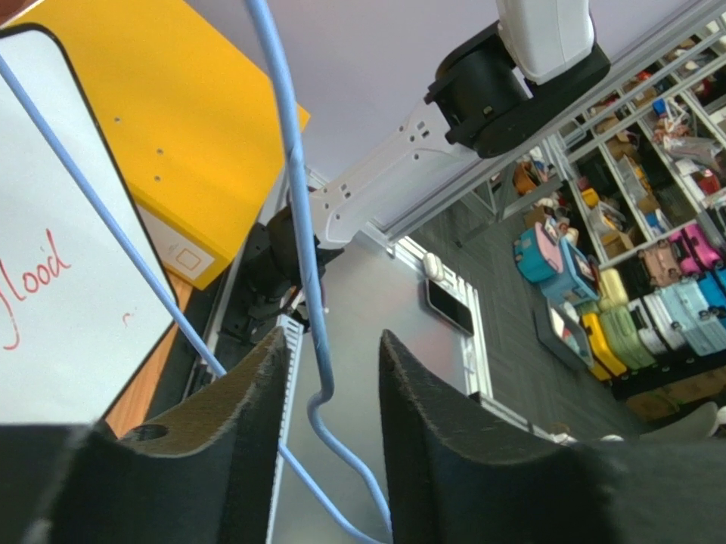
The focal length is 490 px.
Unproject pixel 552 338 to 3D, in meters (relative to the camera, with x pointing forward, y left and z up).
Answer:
(3.522, -1.326, -0.472)

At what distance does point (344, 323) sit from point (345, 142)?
31.4cm

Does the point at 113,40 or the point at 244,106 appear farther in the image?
the point at 244,106

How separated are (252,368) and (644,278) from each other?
463.1cm

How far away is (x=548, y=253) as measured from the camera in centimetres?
391.9

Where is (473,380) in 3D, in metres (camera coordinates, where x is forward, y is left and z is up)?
(0.949, -0.209, -0.208)

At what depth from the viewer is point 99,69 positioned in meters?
0.515

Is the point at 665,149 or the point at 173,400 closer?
the point at 173,400

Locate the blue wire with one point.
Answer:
(303, 216)

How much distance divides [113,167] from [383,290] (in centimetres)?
54.1

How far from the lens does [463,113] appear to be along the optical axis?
44.7 cm

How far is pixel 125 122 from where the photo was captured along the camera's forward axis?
1.696ft

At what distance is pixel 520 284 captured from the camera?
3756mm

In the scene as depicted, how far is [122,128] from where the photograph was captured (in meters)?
0.512

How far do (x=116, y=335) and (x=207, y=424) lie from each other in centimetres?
41.3

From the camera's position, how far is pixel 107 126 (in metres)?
0.500

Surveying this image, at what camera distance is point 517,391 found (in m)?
2.890

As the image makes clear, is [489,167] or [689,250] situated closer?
[489,167]
